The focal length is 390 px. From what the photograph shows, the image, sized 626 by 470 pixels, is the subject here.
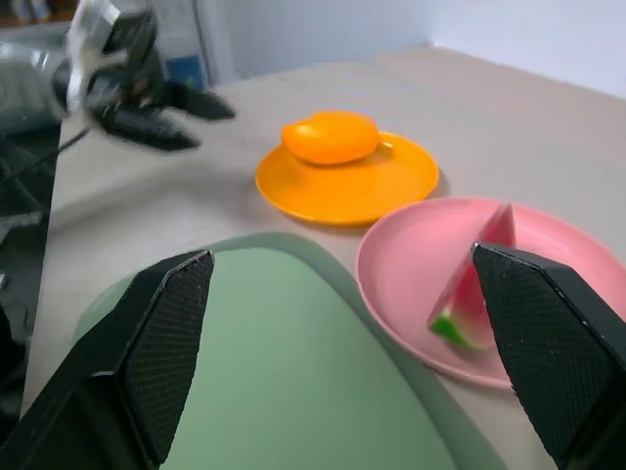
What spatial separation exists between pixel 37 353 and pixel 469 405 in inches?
11.72

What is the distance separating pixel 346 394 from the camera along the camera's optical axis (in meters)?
0.235

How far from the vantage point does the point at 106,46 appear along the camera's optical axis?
0.944 ft

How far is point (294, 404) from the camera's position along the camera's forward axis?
232 millimetres

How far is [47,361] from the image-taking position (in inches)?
10.70

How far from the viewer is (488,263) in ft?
0.306

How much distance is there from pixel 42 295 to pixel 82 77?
184 mm

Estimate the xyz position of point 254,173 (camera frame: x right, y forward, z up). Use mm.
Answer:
(-63, 460, 71)

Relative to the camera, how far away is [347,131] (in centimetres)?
43.2

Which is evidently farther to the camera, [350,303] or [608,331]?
[350,303]

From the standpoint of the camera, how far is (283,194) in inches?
16.10

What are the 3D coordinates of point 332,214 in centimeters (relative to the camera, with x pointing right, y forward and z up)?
(2.3, 37.5, 1.8)

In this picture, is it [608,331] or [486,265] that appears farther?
[486,265]

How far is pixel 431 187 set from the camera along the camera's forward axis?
38.3 centimetres

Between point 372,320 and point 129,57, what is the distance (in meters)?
0.282

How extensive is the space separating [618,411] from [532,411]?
0.020m

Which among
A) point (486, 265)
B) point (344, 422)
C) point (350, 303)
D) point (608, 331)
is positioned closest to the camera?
point (608, 331)

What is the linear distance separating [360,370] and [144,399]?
202mm

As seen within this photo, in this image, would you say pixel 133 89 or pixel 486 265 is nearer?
pixel 486 265

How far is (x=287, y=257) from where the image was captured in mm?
333

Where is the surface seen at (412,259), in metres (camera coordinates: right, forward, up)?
(0.086, 0.316, -0.022)

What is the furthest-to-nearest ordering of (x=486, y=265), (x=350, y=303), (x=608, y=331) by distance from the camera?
(x=350, y=303) → (x=486, y=265) → (x=608, y=331)

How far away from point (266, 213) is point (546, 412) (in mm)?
337
